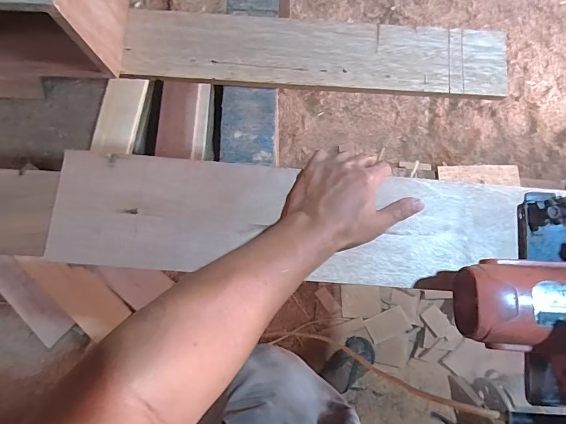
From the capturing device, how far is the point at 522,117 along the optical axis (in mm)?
1256

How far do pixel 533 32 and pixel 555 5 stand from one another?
0.148m

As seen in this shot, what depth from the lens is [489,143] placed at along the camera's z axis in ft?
4.106

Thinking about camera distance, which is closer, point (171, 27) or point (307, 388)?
point (171, 27)

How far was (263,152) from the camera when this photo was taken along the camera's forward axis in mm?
533

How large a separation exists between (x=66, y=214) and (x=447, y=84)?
1.702ft

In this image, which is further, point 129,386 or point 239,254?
point 239,254

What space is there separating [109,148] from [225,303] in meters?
0.924

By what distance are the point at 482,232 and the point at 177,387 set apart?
38.2cm

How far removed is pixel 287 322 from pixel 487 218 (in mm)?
845

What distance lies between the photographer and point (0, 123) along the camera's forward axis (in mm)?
1220

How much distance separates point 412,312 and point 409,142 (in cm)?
56.0

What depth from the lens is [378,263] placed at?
1.470 ft

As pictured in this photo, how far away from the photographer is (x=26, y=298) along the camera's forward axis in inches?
45.14

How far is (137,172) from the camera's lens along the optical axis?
17.97 inches

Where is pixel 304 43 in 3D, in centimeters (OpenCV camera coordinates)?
(3.1, -24.3, 54.2)

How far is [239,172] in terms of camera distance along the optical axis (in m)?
0.452

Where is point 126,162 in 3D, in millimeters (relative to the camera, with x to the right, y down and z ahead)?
(-185, -59, 459)

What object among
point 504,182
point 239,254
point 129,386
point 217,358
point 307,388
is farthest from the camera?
point 504,182

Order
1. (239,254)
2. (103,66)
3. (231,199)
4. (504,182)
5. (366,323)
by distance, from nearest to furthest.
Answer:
(239,254), (231,199), (103,66), (504,182), (366,323)

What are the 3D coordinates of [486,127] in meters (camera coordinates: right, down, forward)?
(0.699, -0.292, 1.260)

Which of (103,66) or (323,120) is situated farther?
(323,120)

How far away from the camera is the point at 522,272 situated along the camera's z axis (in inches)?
13.84
